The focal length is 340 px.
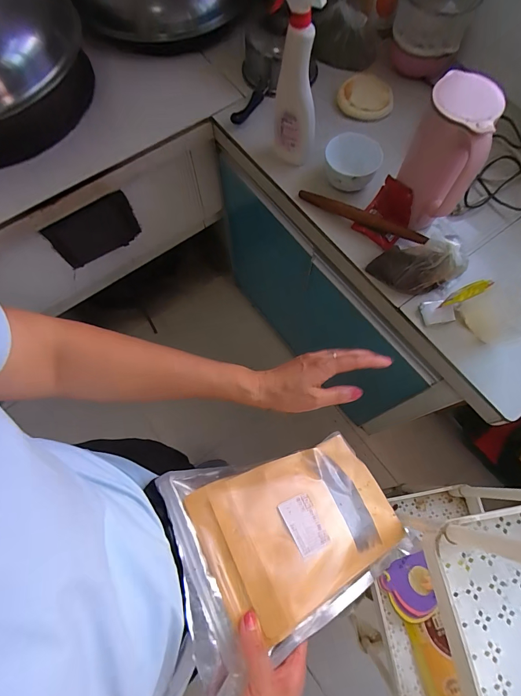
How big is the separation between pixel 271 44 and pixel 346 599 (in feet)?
3.096

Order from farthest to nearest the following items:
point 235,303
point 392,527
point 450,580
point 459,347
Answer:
point 235,303, point 459,347, point 392,527, point 450,580

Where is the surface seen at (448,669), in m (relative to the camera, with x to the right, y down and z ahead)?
(0.307, 0.522, 0.504)

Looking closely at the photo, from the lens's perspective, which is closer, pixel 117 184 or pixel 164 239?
pixel 117 184

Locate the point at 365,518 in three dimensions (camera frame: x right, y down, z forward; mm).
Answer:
(127, 205, 387)

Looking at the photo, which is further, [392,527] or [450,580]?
[392,527]

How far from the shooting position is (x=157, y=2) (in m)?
0.724

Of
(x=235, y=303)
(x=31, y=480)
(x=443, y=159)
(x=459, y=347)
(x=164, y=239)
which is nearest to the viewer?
(x=31, y=480)

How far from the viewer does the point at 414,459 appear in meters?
1.233

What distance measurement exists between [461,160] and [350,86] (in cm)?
40.0

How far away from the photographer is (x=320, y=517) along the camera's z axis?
364mm

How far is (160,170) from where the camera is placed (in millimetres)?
823

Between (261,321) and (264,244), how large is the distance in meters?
0.320

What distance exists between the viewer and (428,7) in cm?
74.3

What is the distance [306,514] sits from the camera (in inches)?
14.29

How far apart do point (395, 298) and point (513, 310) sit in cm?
18.6

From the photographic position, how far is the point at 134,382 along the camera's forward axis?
342 mm

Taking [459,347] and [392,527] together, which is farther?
[459,347]

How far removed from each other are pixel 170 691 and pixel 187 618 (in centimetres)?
10.3

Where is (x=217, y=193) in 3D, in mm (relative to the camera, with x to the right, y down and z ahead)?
(-120, -439, 1032)

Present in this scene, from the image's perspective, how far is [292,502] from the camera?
1.207ft

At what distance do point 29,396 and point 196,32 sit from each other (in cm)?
85.1

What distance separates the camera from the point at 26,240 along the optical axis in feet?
2.631
